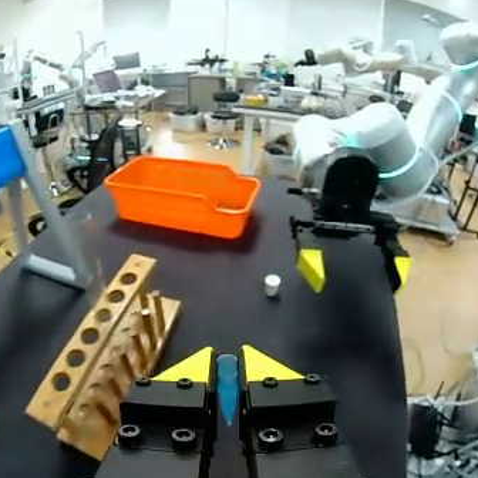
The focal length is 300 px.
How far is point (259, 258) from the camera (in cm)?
52.3
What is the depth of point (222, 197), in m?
0.658
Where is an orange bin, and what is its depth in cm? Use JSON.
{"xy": [164, 192], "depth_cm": 52.8}
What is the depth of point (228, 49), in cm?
446.2
